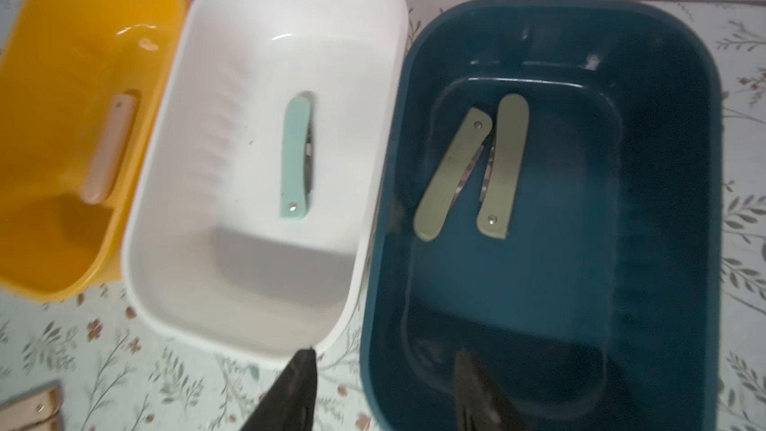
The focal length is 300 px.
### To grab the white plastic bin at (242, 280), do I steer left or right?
left

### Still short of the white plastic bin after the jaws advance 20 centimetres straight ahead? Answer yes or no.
no

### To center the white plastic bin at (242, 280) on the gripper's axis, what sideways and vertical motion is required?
left 11.9 centimetres and down 8.1 centimetres

